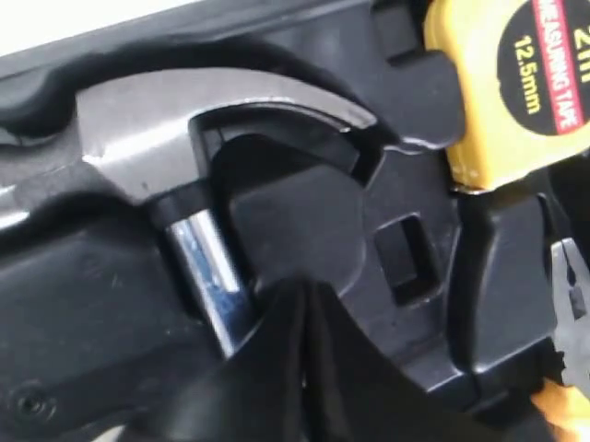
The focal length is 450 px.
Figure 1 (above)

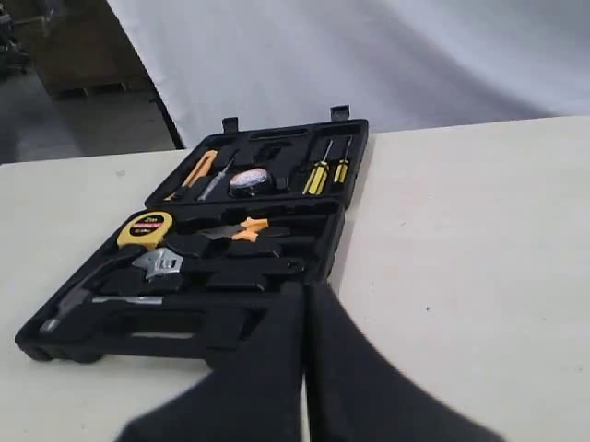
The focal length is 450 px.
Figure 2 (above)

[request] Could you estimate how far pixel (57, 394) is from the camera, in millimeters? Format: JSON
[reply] {"value_mm": 362}
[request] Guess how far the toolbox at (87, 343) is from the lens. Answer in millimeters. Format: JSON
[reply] {"value_mm": 379}
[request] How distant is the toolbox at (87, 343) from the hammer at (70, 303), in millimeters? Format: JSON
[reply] {"value_mm": 67}
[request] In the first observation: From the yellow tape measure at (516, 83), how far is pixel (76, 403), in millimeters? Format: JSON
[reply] {"value_mm": 144}
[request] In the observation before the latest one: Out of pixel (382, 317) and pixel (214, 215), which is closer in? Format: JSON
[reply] {"value": "pixel (214, 215)"}
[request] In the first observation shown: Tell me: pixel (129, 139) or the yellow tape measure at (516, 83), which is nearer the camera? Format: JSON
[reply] {"value": "pixel (129, 139)"}
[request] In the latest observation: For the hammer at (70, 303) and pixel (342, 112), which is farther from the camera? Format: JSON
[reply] {"value": "pixel (342, 112)"}
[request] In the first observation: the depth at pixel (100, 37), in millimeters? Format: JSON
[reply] {"value_mm": 106}
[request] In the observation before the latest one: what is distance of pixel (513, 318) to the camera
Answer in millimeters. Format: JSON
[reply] {"value_mm": 146}
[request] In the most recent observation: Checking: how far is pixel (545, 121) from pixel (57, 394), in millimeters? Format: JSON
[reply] {"value_mm": 631}
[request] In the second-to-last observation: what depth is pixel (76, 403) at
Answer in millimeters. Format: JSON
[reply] {"value_mm": 112}
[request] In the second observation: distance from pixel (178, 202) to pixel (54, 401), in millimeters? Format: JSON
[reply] {"value_mm": 264}
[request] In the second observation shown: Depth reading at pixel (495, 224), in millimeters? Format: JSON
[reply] {"value_mm": 453}
